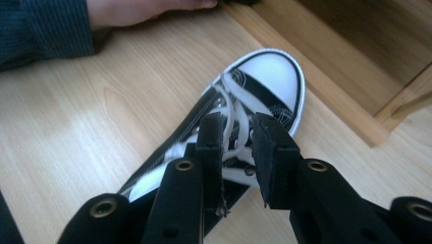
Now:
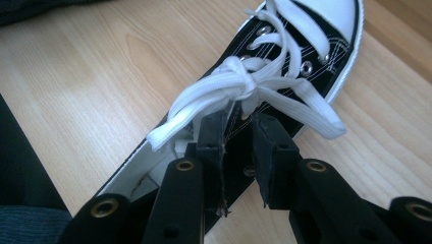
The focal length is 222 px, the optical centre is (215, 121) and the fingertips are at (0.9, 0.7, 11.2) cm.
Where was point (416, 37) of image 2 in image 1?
[351, 102]
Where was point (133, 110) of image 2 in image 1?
[106, 160]
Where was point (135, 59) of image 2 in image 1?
[110, 111]
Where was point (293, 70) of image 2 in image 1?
[242, 138]
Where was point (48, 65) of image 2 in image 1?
[27, 113]
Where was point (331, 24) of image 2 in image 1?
[278, 98]
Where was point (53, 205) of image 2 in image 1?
out of view
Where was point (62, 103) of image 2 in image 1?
[37, 150]
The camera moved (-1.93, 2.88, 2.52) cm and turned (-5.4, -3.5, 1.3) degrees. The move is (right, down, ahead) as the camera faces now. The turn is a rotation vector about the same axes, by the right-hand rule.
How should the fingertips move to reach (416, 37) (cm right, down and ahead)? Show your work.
Same point in image 1: (351, 102)
Lens distortion: small
Without the rotation = (351, 102) rotated by (5.4, 3.5, -1.3) degrees = (372, 76)
Parallax in x = 372 - 416 = -44 px
Pixels from centre = 372 - 215 = 157 px
Depth = (focal length × move right - pixels from centre × move ahead) / parallax = (222 × (-1.93) - 157 × 2.52) / (-44) = (-428.46 - 395.64) / (-44) = -824.1 / (-44) = 18.7 cm
Right of the camera = (x - centre x) × depth / focal length = (416 - 215) × 18.7 / 222 = 16.9 cm
Down from the camera = (y - centre y) × depth / focal length = (37 - 121) × 18.7 / 222 = -7.1 cm
From the fingertips = (right, down, depth) - fingertips = (16.9, -7.1, 18.7) - (0.9, 0.7, 11.2) = (16.0, -7.8, 7.5) cm
Between the fingers? no
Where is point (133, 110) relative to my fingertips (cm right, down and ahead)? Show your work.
Same point in image 1: (106, 160)
Lens distortion: small
Without the rotation = (106, 160) rotated by (5.4, 3.5, -1.3) degrees = (124, 140)
Parallax in y = 140 - 110 = 30 px
Pixels from centre = 140 - 121 = 19 px
Depth = (focal length × move down - pixels from centre × move ahead) / parallax = (222 × 2.88 - 19 × 2.52) / 30 = (639.36 - 47.88) / 30 = 591.48 / 30 = 19.7 cm
Right of the camera = (x - centre x) × depth / focal length = (133 - 215) × 19.7 / 222 = -7.3 cm
Down from the camera = (y - centre y) × depth / focal length = (110 - 121) × 19.7 / 222 = -1.0 cm
From the fingertips = (right, down, depth) - fingertips = (-7.3, -1.0, 19.7) - (0.9, 0.7, 11.2) = (-8.2, -1.7, 8.5) cm
Between the fingers? no
